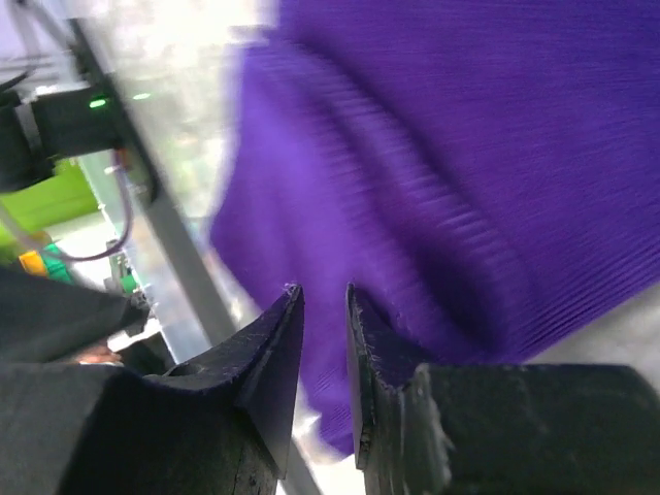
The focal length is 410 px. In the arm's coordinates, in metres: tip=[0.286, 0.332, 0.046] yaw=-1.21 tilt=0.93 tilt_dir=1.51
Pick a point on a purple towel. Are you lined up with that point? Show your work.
Purple towel: pixel (450, 157)
Going straight down, the gripper lands at: (347, 284)
Error right in the image ≈ 0.031 m
Error up in the image ≈ 0.056 m
Image right, in the arm's axes = (cos(yaw), sin(yaw)) = (cos(-1.21), sin(-1.21)) = (0.353, -0.936)
Image up, in the arm's axes = (-sin(yaw), cos(yaw)) = (0.936, 0.353)
Move = error right × image right + error up × image up = 0.031 × (0.353, -0.936) + 0.056 × (0.936, 0.353) = (0.063, -0.009) m
Target = tip + move = (0.286, 0.332) + (0.063, -0.009) = (0.349, 0.323) m
Distance to move = √(0.063² + (-0.009)²) = 0.064 m
Lined up (within 0.02 m)? 0.064 ≥ 0.02, so no
